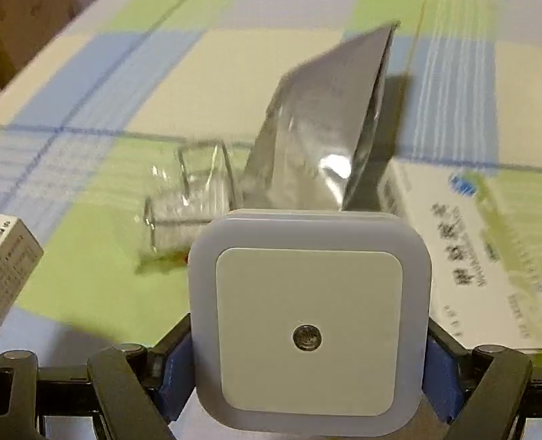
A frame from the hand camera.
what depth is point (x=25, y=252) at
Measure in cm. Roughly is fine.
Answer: 20 cm from the camera.
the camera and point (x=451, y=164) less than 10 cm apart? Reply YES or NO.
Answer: NO
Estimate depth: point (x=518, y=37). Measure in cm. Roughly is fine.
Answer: It's 42 cm away.
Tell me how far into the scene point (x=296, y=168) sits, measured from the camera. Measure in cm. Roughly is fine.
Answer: Maybe 28 cm.
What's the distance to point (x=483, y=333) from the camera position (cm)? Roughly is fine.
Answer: 19 cm or so.
